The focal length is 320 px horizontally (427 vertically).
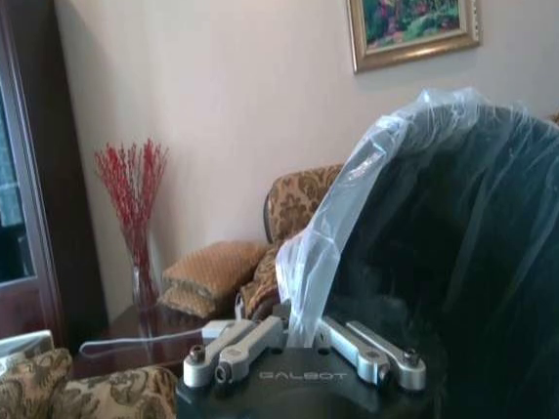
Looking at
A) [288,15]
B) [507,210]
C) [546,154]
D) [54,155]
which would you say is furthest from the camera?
[288,15]

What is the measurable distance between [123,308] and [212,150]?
0.969 m

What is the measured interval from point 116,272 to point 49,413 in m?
1.545

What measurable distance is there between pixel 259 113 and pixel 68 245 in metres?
1.247

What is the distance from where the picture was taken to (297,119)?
2.009 meters

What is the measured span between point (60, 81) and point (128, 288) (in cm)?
103.4

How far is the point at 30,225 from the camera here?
5.283 feet

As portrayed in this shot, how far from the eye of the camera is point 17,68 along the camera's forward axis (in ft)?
5.123

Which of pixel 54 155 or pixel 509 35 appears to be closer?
pixel 54 155

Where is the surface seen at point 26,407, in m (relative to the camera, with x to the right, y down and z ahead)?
(-0.488, 0.288, 0.605)

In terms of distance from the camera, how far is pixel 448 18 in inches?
78.07

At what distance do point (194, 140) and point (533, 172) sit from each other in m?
1.955

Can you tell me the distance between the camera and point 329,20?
197.7 cm

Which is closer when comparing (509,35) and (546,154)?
(546,154)

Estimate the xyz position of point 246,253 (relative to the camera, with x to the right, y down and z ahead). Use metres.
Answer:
(-0.172, 0.174, 1.677)

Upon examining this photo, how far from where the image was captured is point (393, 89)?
2009 millimetres

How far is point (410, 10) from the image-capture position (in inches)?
77.85

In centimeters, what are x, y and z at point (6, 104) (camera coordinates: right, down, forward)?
(-136.9, -39.7, 156.3)

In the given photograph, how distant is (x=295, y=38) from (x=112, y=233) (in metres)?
1.501

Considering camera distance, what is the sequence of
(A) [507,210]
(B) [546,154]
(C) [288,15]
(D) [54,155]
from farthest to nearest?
(C) [288,15], (D) [54,155], (A) [507,210], (B) [546,154]

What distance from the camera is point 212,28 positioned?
6.470 ft

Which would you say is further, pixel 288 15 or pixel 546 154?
pixel 288 15

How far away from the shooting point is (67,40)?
1962 mm
